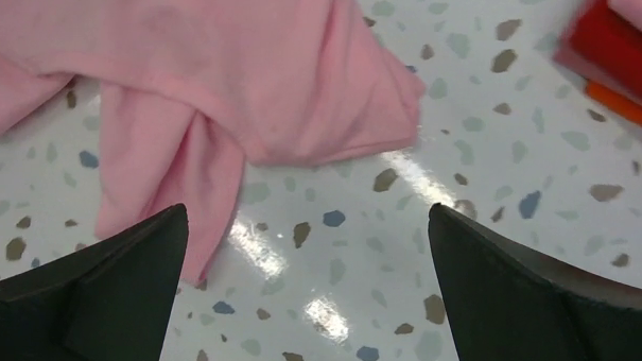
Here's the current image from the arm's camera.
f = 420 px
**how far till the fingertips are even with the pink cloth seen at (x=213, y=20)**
0.159 meters

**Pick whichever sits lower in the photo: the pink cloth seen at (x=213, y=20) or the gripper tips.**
the gripper tips

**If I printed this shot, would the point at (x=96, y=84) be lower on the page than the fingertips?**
no

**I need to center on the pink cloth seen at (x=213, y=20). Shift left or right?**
left

